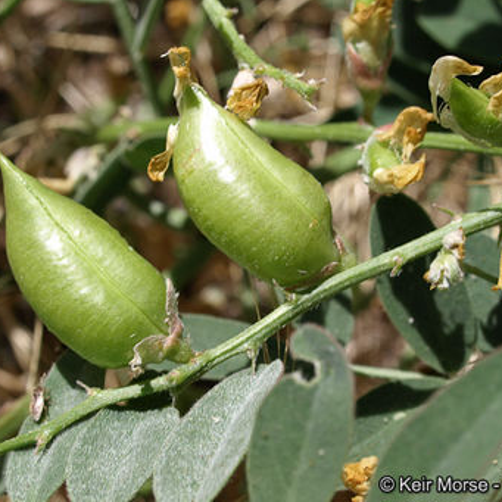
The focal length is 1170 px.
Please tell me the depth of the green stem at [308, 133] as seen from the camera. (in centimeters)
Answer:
Depth: 16.3cm.
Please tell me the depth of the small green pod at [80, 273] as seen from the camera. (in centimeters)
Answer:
Depth: 13.2cm.
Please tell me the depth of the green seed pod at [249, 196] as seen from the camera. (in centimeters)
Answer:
Depth: 12.9cm.
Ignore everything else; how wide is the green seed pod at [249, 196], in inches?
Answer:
About 0.5in across.
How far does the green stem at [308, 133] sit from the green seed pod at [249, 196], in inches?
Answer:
Roughly 1.4in.
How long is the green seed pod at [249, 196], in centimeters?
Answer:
Roughly 2.9cm at its longest.
